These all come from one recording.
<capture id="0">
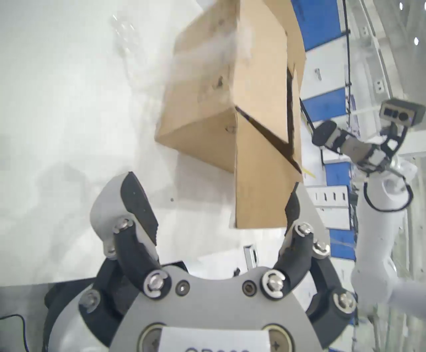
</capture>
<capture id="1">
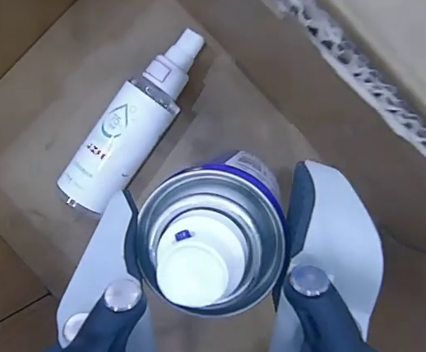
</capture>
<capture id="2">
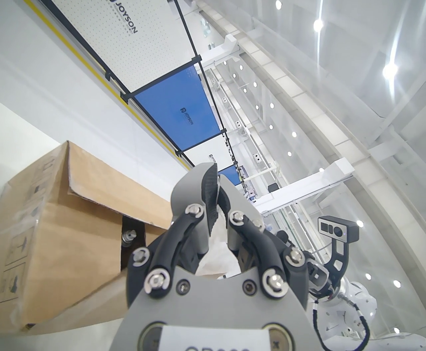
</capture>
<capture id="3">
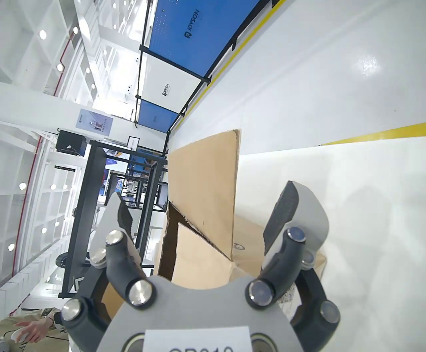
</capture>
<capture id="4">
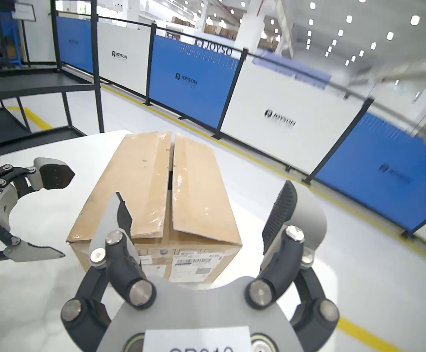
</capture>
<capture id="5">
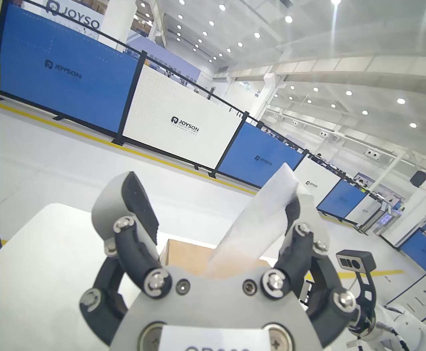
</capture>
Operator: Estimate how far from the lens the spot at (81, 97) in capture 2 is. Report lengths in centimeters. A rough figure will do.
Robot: approximately 136 cm
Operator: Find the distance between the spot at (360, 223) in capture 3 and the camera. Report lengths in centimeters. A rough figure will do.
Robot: approximately 19 cm
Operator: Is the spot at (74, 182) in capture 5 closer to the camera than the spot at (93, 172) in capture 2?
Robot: no
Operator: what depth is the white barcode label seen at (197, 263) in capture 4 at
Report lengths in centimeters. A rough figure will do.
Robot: approximately 27 cm
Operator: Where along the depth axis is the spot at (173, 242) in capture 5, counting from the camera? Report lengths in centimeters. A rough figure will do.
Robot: approximately 38 cm
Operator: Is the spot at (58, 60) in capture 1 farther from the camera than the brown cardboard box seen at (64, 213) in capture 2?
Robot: yes
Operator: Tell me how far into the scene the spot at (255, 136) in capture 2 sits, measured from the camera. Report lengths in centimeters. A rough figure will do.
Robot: approximately 770 cm
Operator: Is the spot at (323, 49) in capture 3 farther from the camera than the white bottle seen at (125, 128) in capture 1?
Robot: yes
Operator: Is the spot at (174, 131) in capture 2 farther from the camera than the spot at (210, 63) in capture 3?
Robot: yes
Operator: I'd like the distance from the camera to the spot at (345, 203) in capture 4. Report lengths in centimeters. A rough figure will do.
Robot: approximately 206 cm
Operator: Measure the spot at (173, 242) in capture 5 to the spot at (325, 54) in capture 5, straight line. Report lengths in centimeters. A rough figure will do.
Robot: approximately 928 cm
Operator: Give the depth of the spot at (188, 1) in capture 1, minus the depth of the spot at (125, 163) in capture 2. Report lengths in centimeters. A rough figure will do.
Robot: -136 cm
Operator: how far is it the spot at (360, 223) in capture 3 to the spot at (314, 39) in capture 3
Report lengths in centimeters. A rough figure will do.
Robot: approximately 140 cm
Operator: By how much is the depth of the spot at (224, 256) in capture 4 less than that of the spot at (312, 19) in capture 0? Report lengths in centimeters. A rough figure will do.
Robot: 175 cm
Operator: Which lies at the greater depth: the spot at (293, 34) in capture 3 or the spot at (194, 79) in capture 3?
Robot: the spot at (194, 79) in capture 3
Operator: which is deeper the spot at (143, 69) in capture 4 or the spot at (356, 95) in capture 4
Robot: the spot at (143, 69) in capture 4
